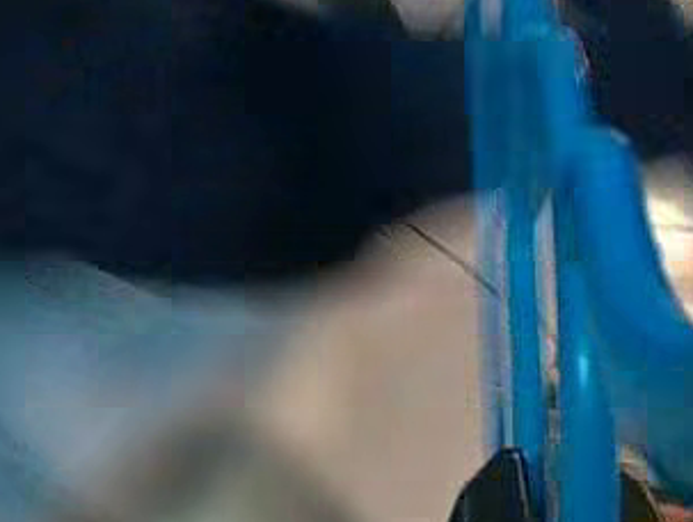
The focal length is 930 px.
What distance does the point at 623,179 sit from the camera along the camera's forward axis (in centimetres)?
7.2

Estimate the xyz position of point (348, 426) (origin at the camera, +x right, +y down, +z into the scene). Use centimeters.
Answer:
(0.3, 14.8, 82.3)

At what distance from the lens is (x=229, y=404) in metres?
0.86

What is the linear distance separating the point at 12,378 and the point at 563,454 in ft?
3.02

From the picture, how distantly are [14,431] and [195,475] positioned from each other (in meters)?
0.18

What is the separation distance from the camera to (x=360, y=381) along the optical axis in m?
0.83

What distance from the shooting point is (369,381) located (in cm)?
83.0

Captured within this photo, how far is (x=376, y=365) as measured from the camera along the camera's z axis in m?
0.83

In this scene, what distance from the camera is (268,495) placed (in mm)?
825

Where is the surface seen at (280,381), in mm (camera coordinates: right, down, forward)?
(-59, 110, 853)

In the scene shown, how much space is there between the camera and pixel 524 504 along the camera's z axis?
0.277 ft

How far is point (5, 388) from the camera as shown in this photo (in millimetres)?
917

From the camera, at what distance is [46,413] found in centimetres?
90.0

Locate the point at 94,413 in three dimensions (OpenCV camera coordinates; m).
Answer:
(-0.232, 0.143, 0.889)
